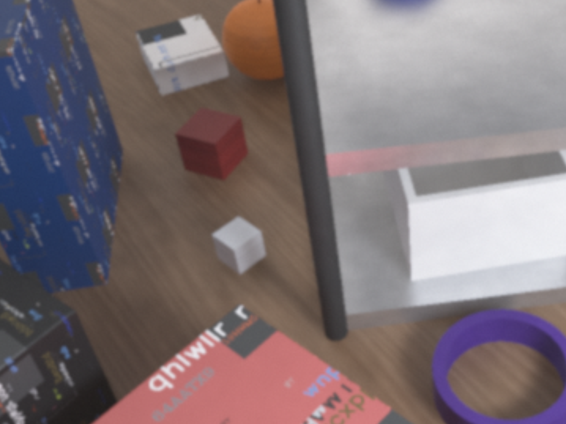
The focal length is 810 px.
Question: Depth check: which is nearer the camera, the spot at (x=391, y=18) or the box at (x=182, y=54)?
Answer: the spot at (x=391, y=18)

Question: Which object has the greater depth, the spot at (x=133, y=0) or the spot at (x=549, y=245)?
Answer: the spot at (x=133, y=0)

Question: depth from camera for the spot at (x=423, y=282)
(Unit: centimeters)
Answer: 56.1 centimetres

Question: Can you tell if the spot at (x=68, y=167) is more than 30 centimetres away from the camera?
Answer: yes

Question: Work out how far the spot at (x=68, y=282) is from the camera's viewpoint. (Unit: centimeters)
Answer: 62.3 centimetres

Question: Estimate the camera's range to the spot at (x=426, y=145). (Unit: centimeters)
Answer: 45.5 centimetres

